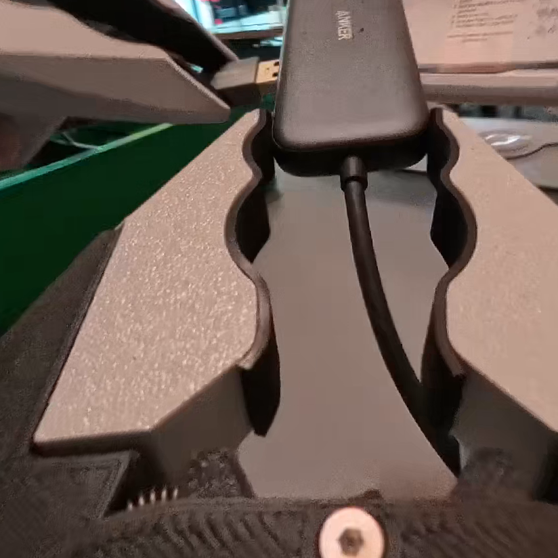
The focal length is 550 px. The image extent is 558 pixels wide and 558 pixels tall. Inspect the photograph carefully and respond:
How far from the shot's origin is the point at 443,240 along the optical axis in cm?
10.8

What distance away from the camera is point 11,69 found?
12.3cm

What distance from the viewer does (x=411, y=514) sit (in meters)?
0.056

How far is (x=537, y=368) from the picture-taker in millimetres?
70

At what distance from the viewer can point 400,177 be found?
510 millimetres

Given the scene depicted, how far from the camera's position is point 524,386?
6.8 cm

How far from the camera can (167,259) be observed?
0.297ft

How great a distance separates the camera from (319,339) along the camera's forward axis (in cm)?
32.9
